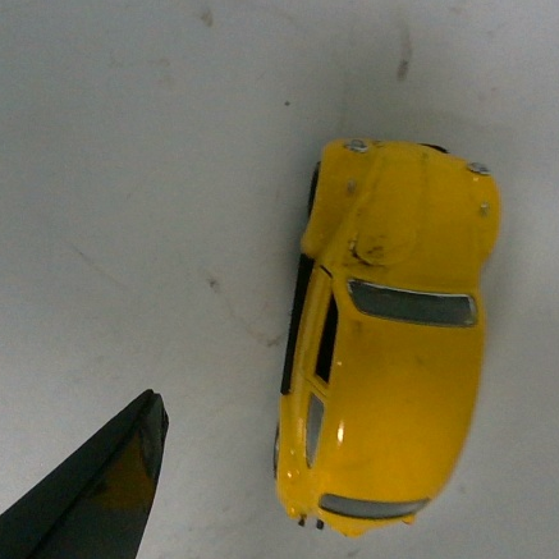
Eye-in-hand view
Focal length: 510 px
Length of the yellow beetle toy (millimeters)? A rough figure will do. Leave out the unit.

92

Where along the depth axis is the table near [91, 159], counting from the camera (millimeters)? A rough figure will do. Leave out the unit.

129

